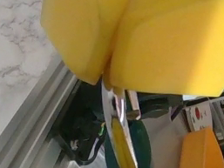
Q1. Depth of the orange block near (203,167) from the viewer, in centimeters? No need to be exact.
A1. Looks like 71 cm.

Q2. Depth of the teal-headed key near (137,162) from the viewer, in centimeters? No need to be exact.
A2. Looks like 8 cm.

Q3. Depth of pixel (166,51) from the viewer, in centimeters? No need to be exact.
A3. Looks like 6 cm.

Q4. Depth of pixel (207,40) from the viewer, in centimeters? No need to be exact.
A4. Looks like 6 cm.

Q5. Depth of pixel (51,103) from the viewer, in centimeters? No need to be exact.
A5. Looks like 44 cm.

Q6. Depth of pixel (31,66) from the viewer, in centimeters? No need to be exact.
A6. Looks like 42 cm.

